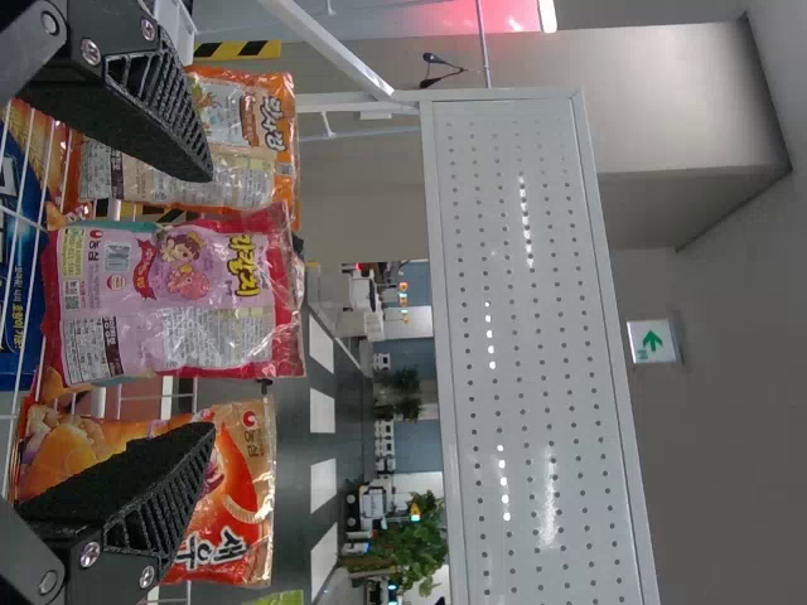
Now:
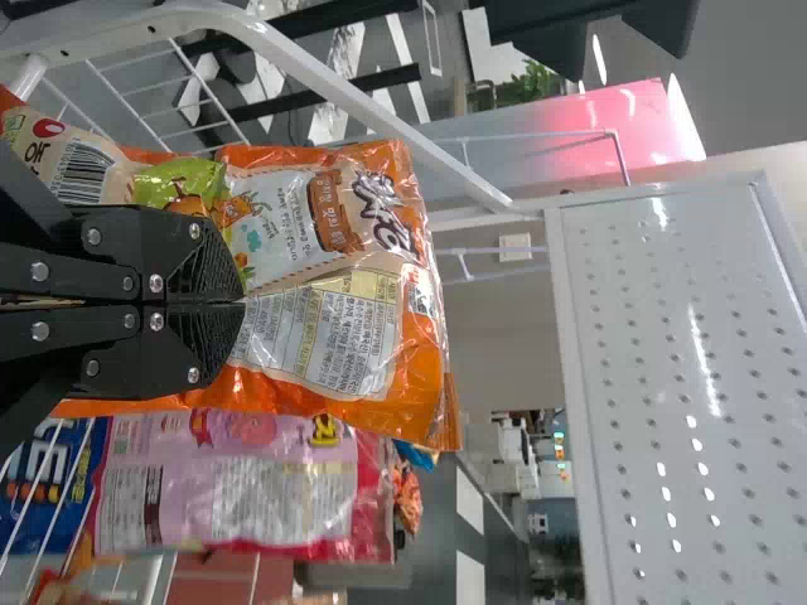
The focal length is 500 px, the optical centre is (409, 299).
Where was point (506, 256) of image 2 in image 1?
[366, 115]
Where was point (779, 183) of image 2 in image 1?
[606, 66]
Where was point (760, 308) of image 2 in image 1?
[562, 196]
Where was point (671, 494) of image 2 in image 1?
[493, 319]
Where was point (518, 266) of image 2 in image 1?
[377, 126]
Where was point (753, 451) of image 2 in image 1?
[544, 291]
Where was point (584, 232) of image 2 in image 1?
[449, 125]
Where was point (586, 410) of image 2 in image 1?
[443, 265]
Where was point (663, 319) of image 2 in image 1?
[500, 200]
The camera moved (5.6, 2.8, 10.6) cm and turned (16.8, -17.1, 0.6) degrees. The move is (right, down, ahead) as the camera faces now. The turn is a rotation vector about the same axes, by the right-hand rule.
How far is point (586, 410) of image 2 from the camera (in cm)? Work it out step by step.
Match in image 1: (443, 265)
Lens distortion: small
With the camera's turn undone = (443, 265) rotated by (-16.8, 17.1, -0.6) degrees = (605, 416)
Shift in x = 605 - 586 = 19 px
Pixels from centre = 605 - 409 = 196 px
Depth = (focal length · move right - pixels from centre · move ahead) / shift = (500 · 5.6 - 196 · 10.6) / 19 = (2800 - 2077.6) / 19 = 722.4 / 19 = 38.0 cm
